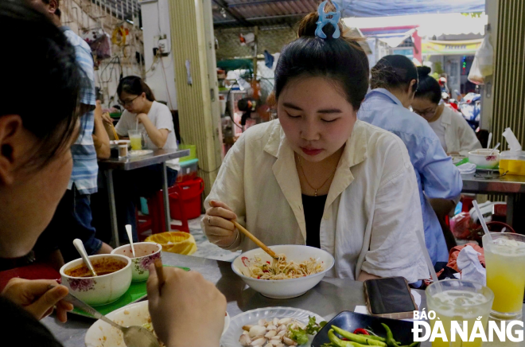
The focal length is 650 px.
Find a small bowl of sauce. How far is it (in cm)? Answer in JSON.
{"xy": [101, 282], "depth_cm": 110.6}
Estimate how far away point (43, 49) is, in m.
0.78
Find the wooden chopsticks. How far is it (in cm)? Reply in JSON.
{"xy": [255, 239], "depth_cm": 125.1}
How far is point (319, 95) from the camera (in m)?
1.31
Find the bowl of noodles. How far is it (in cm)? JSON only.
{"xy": [283, 270], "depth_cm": 123.2}
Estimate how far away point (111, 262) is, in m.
1.20
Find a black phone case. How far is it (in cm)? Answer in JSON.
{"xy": [390, 298], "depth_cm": 108.3}
